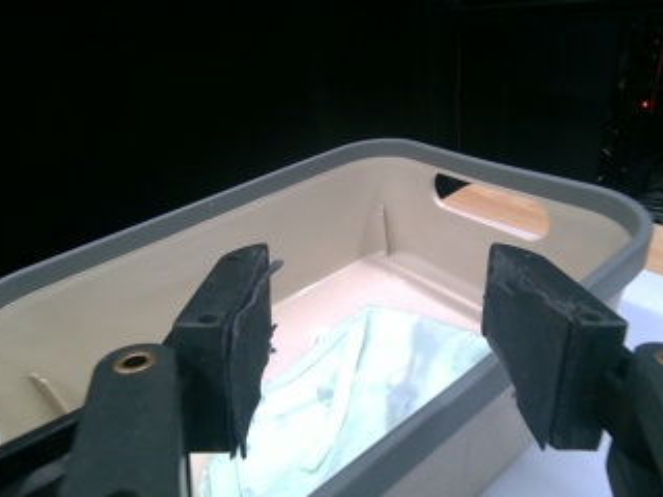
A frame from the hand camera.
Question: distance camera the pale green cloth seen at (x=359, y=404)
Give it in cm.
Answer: 18.8

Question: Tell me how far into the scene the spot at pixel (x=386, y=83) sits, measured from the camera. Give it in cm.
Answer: 120.2

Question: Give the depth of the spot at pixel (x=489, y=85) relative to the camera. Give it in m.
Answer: 1.210

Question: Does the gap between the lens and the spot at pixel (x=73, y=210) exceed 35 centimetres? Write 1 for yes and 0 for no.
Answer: 1

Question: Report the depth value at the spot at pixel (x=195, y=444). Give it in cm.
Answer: 7.6

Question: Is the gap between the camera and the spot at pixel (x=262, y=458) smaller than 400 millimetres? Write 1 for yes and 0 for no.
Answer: 1

